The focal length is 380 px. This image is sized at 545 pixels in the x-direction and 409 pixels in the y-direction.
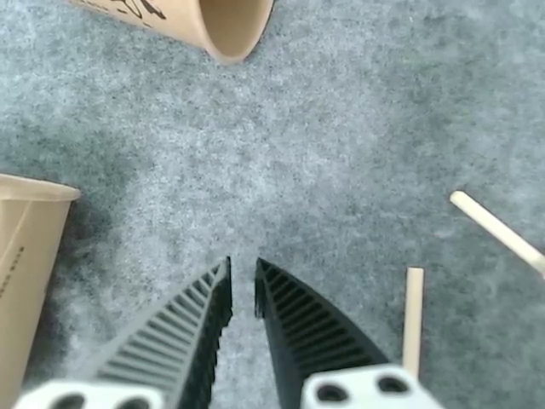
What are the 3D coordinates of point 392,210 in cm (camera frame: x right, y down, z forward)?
(4.8, 0.2, 15.1)

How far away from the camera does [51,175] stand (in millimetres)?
163

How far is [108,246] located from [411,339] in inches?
4.87

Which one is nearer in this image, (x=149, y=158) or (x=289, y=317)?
(x=289, y=317)

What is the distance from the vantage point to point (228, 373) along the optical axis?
149 millimetres

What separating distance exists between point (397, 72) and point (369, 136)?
2.9 cm

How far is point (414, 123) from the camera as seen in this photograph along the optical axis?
154 millimetres

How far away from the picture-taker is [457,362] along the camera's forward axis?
143mm

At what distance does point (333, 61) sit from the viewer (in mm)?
159

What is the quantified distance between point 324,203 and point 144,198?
0.074 m

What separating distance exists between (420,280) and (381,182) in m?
0.040

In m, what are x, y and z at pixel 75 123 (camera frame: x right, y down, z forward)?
(-0.084, -0.035, 0.165)

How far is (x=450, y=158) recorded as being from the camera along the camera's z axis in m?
0.151

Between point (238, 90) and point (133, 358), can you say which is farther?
point (238, 90)

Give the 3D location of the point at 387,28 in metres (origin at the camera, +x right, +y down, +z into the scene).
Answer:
(0.048, -0.073, 0.159)

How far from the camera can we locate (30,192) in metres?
0.116

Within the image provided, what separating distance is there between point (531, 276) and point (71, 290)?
0.588 feet

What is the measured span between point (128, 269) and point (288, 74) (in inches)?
4.08

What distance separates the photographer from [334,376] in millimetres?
74

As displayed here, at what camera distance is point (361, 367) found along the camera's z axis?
0.079m
